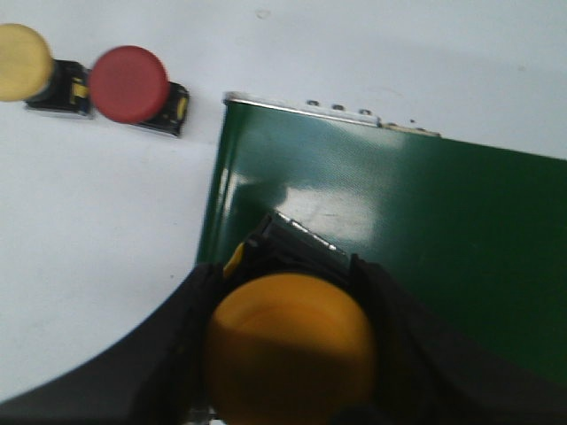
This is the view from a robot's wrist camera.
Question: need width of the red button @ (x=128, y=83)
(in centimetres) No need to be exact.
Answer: About 4 centimetres

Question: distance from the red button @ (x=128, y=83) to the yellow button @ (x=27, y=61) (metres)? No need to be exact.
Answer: About 0.05 metres

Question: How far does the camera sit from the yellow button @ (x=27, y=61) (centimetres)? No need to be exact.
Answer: About 21 centimetres

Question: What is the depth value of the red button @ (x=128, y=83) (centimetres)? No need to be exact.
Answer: About 22 centimetres

